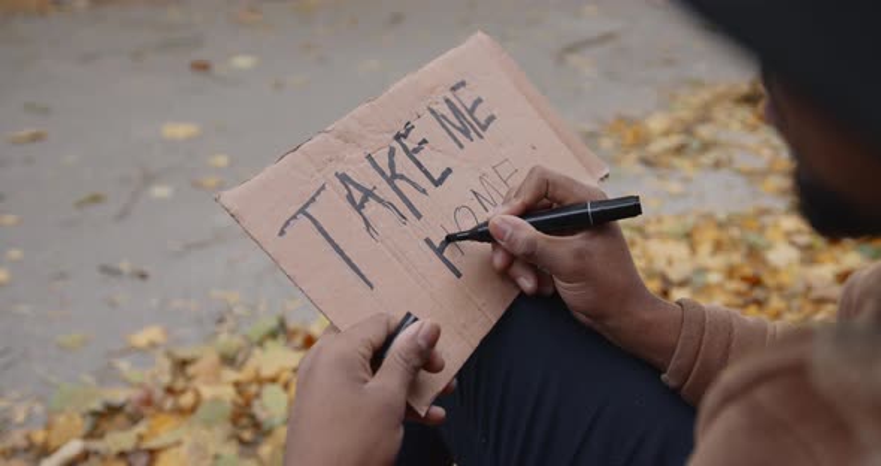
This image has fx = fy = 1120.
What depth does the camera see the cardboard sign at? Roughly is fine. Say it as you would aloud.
seventy-four centimetres

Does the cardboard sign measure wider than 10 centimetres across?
yes

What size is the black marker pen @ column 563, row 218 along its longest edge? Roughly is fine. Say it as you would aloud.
twelve centimetres

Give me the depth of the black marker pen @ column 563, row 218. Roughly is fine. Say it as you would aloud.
seventy-one centimetres

